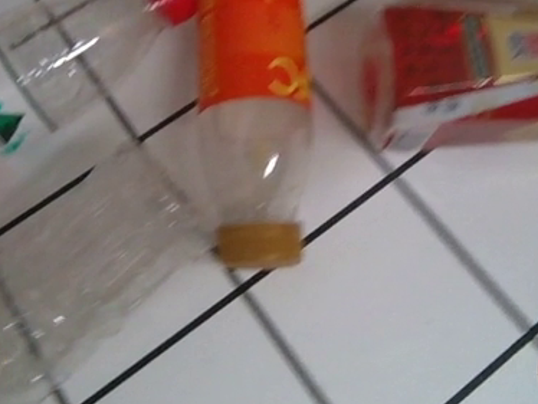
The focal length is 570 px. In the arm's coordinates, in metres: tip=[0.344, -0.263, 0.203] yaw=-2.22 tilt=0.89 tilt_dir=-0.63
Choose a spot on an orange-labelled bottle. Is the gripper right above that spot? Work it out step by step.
Orange-labelled bottle: at (255, 117)
Where the gripper would land: (267, 377)
Offset right in the picture ~ -0.005 m
Offset up in the picture ~ 0.111 m
Picture right, in the arm's axes = (cos(yaw), sin(yaw)) = (cos(-2.22), sin(-2.22)) = (-0.605, -0.797)
Picture up, in the arm's axes = (-sin(yaw), cos(yaw)) = (0.797, -0.605)
Move = offset right * picture right + offset up * picture up = -0.005 * (-0.605, -0.797) + 0.111 * (0.797, -0.605) = (0.091, -0.063) m
Target = tip + move = (0.344, -0.263) + (0.091, -0.063) = (0.435, -0.326) m
Distance to move = sqrt(0.091**2 + (-0.063)**2) = 0.111 m
Lined up (within 0.02 m)? 0.111 >= 0.02, so no
